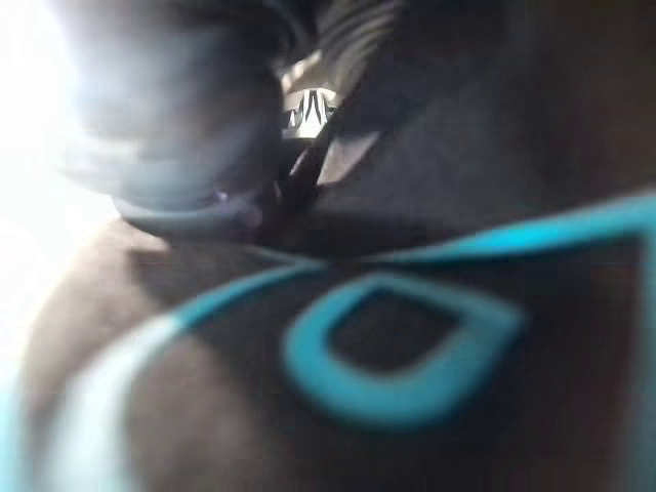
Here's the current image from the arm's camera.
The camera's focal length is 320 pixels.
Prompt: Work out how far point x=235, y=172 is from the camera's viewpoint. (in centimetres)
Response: 9.8 cm

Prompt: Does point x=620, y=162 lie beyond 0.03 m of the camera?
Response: yes

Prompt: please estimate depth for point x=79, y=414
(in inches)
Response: 2.1 in

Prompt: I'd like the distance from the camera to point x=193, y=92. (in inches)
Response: 3.1 in

